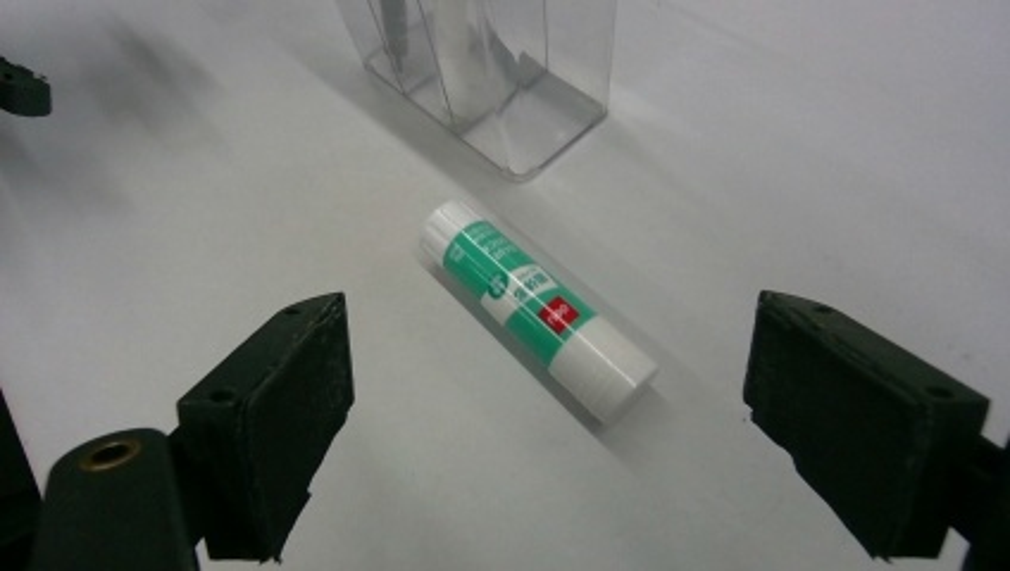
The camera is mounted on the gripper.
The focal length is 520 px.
1. Can you tell how far the green glue stick is from the camera?
a) 46 millimetres
b) 105 millimetres
c) 158 millimetres
d) 70 millimetres
c) 158 millimetres
2. What is the longest dimension of the green glue stick?
a) 44 millimetres
b) 95 millimetres
b) 95 millimetres
3. Would you mind estimating how wide the green glue stick is?
a) 23 millimetres
b) 43 millimetres
a) 23 millimetres
